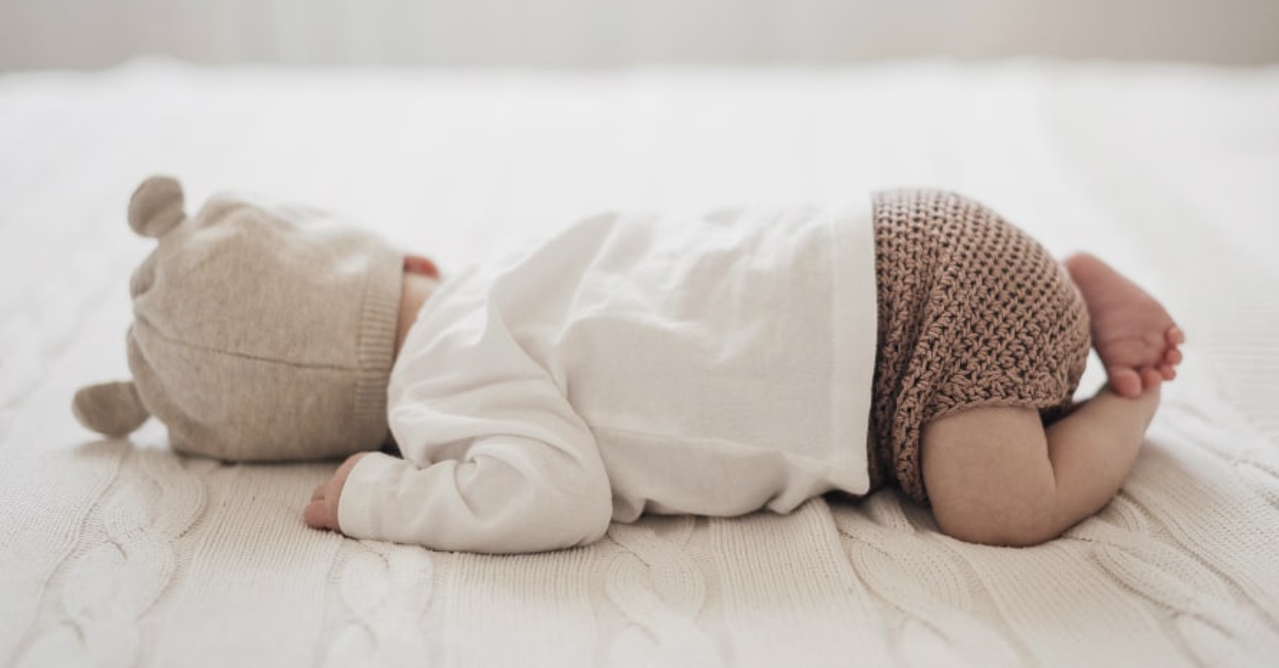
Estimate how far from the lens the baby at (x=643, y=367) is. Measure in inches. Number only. 26
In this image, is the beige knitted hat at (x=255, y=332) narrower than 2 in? no
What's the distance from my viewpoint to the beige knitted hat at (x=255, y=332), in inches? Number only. 27
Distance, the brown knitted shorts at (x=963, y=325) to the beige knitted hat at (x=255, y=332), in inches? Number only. 12
